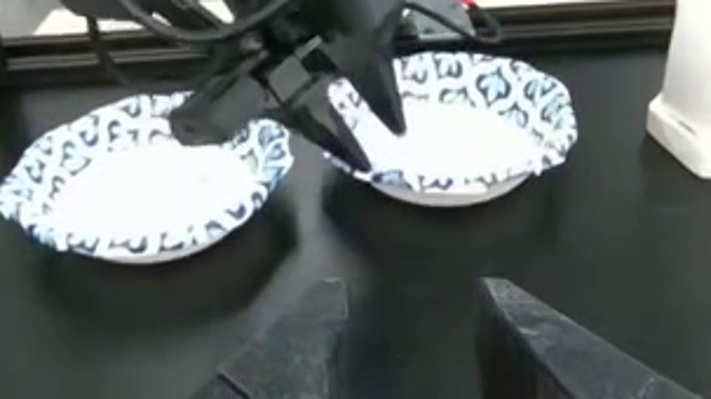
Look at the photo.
Query: what is distance between the point at (444,45) and the point at (693,111)
1. 253 mm 2. 178 mm
Result: 1.
Query: What's the distance from my viewpoint to the point at (73,146)?
1. 382 mm 2. 554 mm
Result: 2.
Query: How far off is the point at (691,369) from whoever took this picture?
1. 178 mm 2. 81 mm 3. 853 mm 4. 390 mm
Result: 4.
Query: hey which is further back, the point at (508,85) or the point at (292,80)
1. the point at (292,80) 2. the point at (508,85)
Result: 2.
Query: Do you think the point at (444,45) or the point at (693,111) is closer to the camera?
1. the point at (693,111) 2. the point at (444,45)
Result: 1.
Query: Let me know the depth of the point at (688,386).
1. 798 mm 2. 382 mm
Result: 2.
